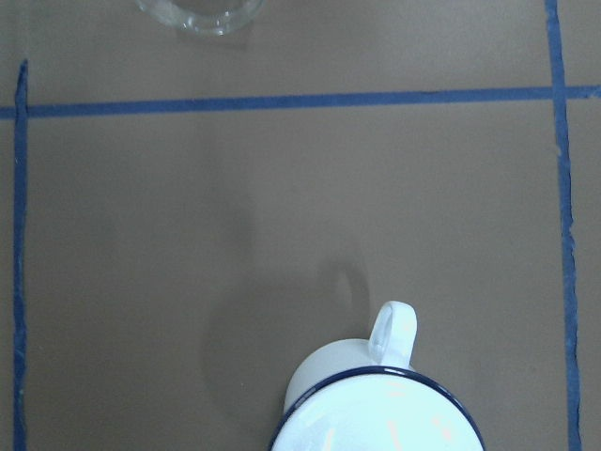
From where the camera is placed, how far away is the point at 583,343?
31.5 centimetres

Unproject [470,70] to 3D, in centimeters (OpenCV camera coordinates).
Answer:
(12.6, -11.6, 32.2)

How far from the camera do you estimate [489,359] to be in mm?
315

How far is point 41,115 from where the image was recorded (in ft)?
1.06

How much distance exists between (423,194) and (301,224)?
92mm

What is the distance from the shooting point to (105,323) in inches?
12.47

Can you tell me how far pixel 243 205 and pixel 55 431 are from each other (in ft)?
0.70

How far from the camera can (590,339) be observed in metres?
0.32

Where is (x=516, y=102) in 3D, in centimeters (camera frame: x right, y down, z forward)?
(15.9, -9.2, 32.1)

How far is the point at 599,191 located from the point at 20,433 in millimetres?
459

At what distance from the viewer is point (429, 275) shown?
0.32 m

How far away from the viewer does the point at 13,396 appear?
31.5 cm

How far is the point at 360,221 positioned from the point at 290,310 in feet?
0.27

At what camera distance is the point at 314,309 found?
317mm

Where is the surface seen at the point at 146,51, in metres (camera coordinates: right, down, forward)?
(-0.114, -0.131, 0.324)

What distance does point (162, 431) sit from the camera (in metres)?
0.31

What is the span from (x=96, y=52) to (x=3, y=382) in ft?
0.83

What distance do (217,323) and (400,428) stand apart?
0.16 metres
